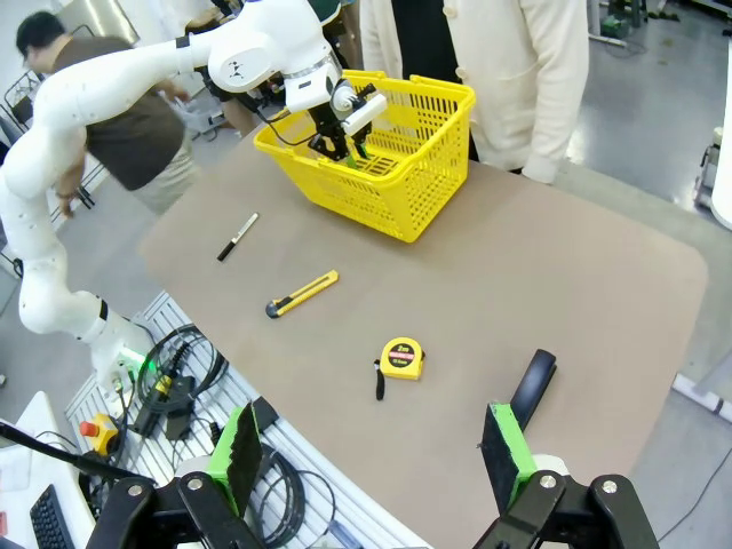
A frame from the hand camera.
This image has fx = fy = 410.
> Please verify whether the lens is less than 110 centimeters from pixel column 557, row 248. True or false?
True
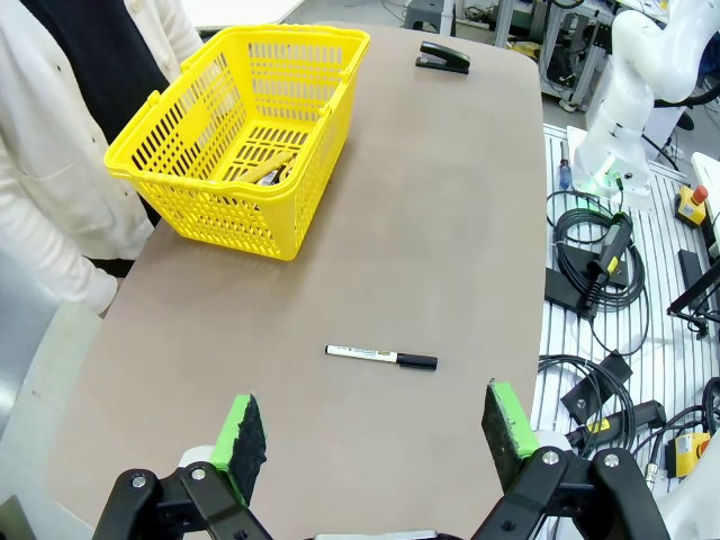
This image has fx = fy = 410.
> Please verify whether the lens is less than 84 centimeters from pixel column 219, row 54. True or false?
True
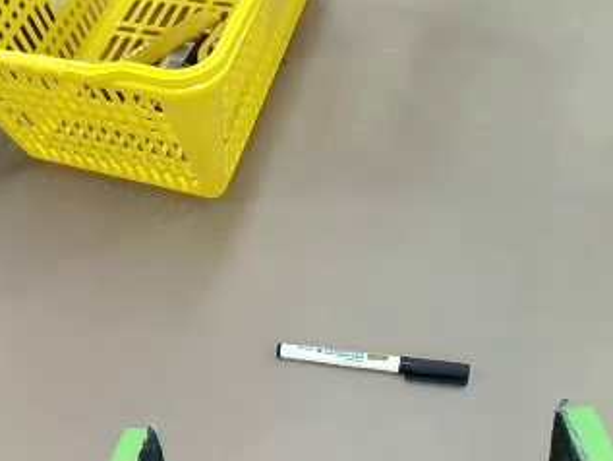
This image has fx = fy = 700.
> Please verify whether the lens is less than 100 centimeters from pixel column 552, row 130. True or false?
True
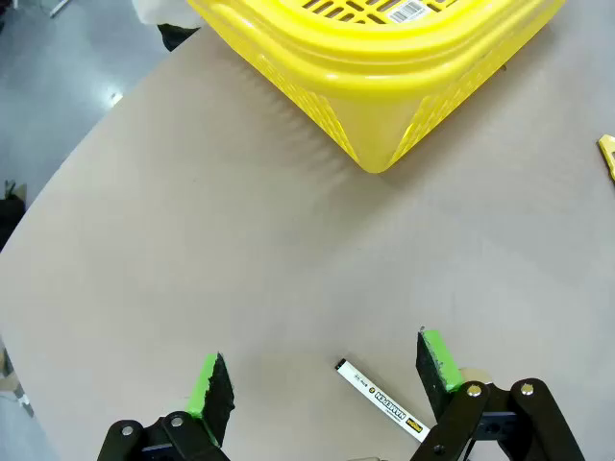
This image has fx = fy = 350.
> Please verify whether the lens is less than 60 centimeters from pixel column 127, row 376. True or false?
True
